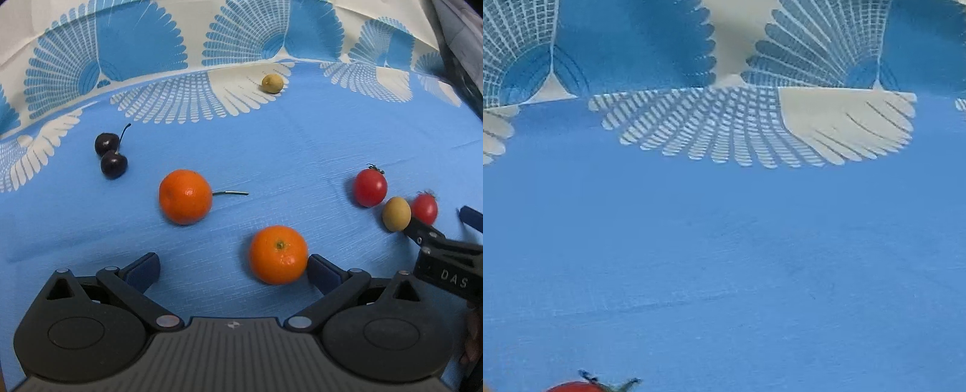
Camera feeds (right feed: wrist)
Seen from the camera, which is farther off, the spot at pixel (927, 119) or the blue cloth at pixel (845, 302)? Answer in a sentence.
My answer is the spot at pixel (927, 119).

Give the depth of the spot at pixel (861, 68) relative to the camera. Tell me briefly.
Close to 49.8 centimeters.

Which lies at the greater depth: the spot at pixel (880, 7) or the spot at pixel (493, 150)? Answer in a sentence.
The spot at pixel (880, 7) is more distant.

